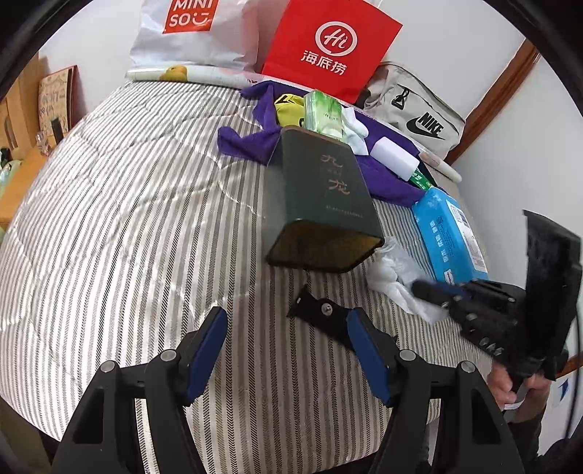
* **depth reading for pixel column 177, row 198:** 18 centimetres
* **pixel column 321, row 280 observed depth:** 19 centimetres
* **measured depth of pixel column 224, row 256:** 17 centimetres
* **depth of pixel column 291, row 88:** 32 centimetres
* **spatial distance pixel column 321, row 280 to pixel column 224, row 256:** 8 centimetres
* **foreground pick, pixel column 412, row 310 vs pixel column 254, row 369:** pixel column 254, row 369
